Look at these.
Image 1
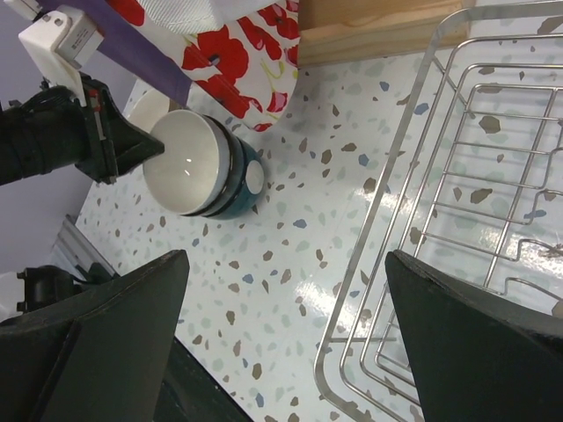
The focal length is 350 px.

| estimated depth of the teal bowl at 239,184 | 40.6 cm |
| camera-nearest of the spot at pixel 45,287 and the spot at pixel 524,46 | the spot at pixel 524,46 |
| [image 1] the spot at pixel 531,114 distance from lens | 31.2 cm |
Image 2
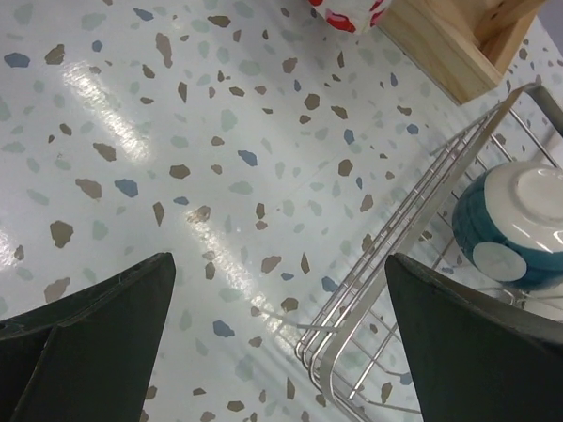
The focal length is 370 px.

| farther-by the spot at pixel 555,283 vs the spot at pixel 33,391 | 23.2 cm |
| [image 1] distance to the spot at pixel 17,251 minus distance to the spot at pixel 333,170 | 31.3 cm |
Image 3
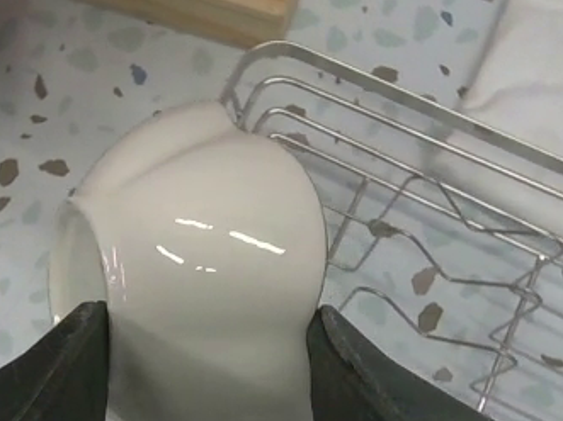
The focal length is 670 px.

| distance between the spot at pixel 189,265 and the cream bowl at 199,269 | 0.2 cm |
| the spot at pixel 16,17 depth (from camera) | 43.9 cm |
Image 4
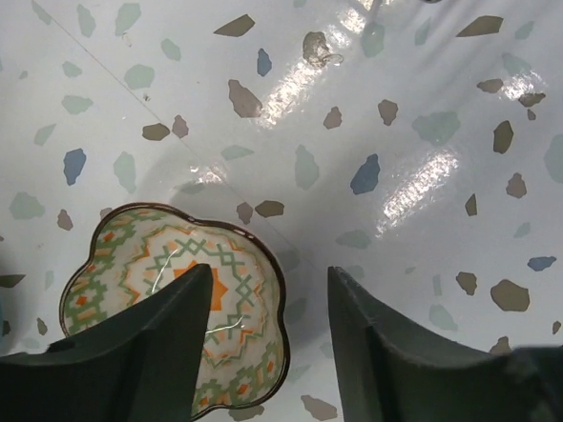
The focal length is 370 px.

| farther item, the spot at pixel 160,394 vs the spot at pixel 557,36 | the spot at pixel 557,36 |
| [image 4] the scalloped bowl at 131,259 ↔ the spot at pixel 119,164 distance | 4.7 cm |
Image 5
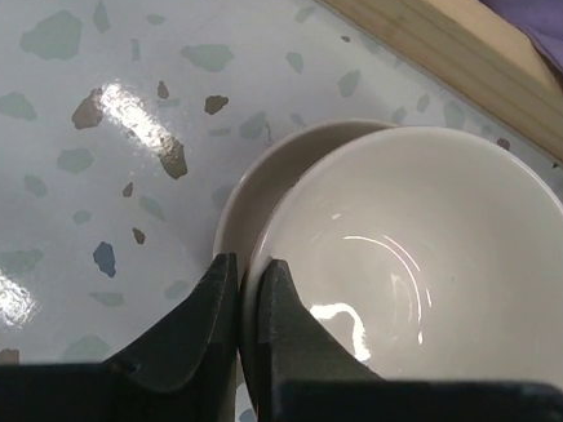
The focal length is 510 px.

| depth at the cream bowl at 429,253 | 19.5 cm |
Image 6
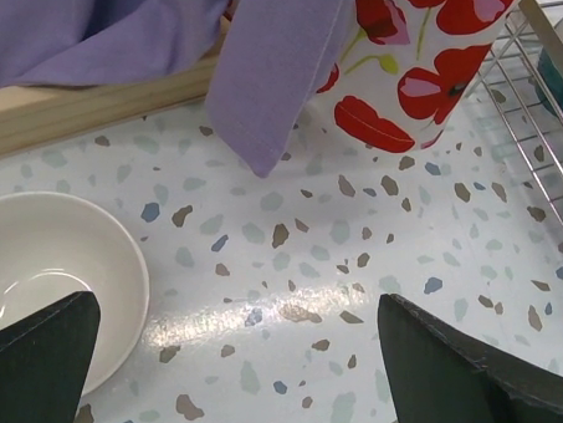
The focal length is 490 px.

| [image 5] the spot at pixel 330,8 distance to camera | 25.6 cm |
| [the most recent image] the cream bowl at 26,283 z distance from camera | 29.7 cm |
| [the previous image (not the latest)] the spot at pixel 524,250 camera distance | 17.1 cm |
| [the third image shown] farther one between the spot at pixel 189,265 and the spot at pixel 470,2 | the spot at pixel 470,2 |
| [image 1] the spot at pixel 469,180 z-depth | 33.0 cm |
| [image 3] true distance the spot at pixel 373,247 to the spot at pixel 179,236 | 28.9 cm |
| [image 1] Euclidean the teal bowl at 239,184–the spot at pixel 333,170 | 11.3 cm |
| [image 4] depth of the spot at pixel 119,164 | 18.6 cm |
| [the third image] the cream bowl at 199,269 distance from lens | 13.5 cm |
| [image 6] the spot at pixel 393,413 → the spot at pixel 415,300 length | 8.6 cm |
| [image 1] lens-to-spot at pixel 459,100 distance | 35.1 cm |
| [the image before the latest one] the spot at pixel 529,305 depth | 17.4 cm |
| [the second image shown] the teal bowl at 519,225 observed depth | 28.6 cm |
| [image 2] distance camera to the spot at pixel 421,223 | 24.4 cm |
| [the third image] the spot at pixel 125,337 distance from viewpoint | 13.7 cm |
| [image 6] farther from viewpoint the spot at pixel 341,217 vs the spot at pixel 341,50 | the spot at pixel 341,217 |
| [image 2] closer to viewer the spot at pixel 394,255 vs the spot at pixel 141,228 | the spot at pixel 394,255 |
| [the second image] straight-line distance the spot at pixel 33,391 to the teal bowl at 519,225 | 31.9 cm |
